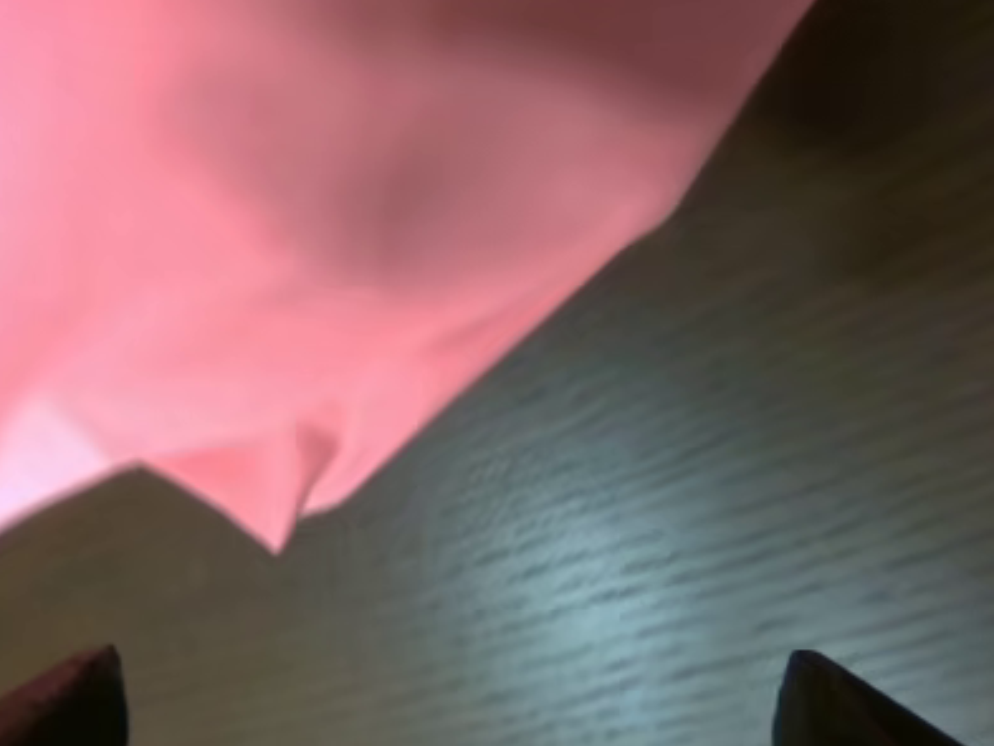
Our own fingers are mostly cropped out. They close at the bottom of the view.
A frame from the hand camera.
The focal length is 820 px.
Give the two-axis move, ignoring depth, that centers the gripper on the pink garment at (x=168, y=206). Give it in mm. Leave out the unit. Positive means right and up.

-55, 42

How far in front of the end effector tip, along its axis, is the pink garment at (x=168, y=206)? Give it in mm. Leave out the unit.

88

